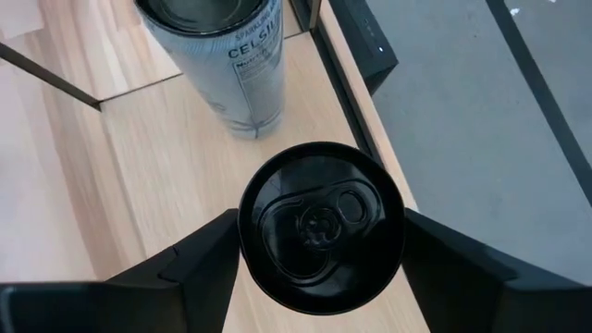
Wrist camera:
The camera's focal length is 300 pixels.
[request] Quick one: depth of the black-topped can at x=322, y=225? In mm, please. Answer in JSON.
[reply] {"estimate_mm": 95}
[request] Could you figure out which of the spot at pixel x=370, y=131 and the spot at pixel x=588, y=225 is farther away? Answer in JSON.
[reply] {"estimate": "spot at pixel x=588, y=225"}
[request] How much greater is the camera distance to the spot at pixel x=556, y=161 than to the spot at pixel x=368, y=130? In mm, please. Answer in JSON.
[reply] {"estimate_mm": 856}
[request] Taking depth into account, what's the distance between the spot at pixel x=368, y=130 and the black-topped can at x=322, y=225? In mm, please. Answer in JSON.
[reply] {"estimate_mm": 199}
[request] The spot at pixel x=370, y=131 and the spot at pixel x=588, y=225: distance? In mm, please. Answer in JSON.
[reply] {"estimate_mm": 1336}
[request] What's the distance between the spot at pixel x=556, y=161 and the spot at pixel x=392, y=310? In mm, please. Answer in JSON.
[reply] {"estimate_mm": 1288}
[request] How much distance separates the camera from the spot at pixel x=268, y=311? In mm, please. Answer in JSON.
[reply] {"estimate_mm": 245}
